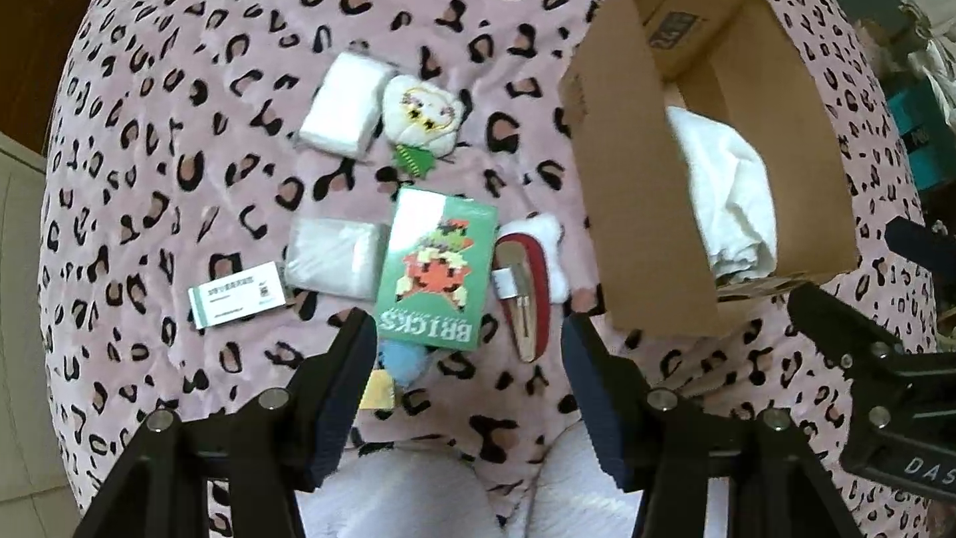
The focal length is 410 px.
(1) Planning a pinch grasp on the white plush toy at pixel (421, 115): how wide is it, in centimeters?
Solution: Maybe 6.8cm.
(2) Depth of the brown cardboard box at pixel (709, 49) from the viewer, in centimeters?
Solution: 30.2cm.
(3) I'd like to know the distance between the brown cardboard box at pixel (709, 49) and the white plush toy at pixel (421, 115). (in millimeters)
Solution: approx 266mm
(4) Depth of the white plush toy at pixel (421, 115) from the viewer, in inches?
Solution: The depth is 12.8in.
